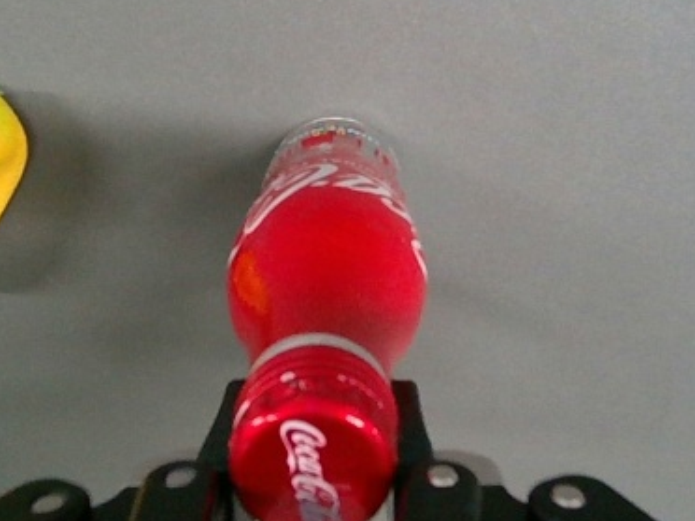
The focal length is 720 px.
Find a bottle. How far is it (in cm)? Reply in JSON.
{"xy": [327, 266], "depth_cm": 15.3}
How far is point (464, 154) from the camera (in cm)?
28.5
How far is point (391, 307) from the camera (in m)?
0.152
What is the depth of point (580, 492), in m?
0.102
